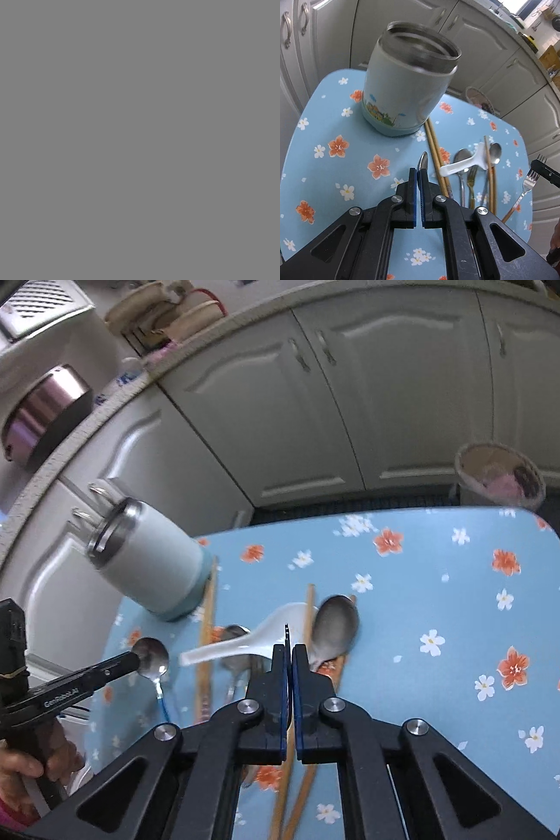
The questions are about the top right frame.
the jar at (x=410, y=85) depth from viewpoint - 0.11 m.
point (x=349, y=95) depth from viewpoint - 0.19 m.
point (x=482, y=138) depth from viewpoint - 0.27 m.
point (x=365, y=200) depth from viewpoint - 0.14 m.
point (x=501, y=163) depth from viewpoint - 0.27 m.
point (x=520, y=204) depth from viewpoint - 0.25 m.
